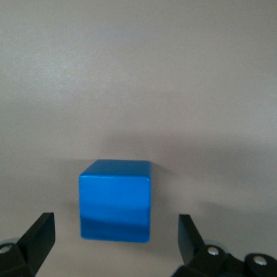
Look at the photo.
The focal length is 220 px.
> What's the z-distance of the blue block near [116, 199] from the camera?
0.147 metres
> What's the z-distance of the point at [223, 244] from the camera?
0.201 metres
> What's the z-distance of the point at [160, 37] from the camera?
0.184 metres
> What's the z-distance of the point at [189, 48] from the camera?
0.184 metres
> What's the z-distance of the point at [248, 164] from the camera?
0.191 metres
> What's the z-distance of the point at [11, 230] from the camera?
0.212 metres
